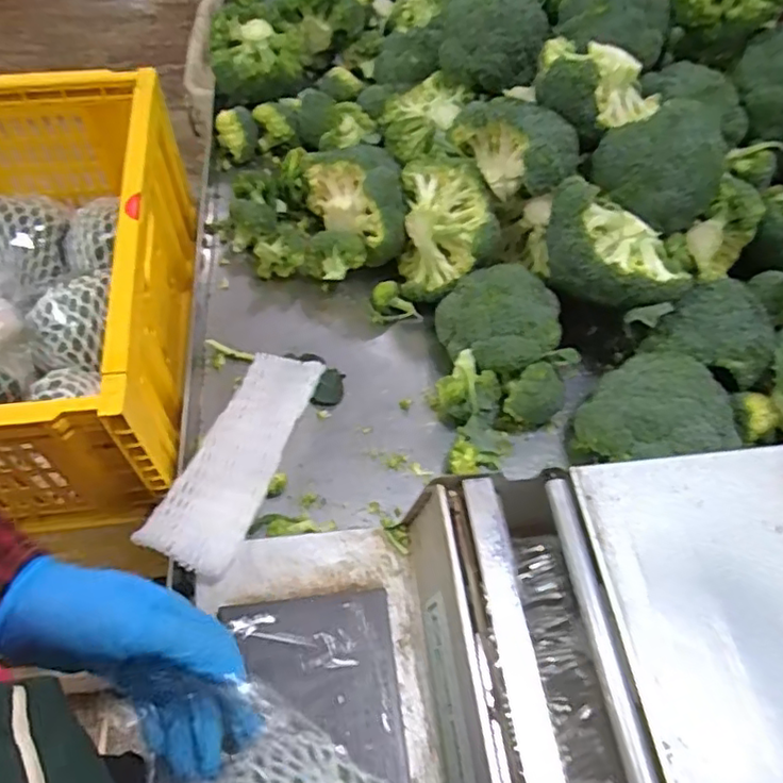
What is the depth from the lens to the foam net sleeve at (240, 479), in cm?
56.3
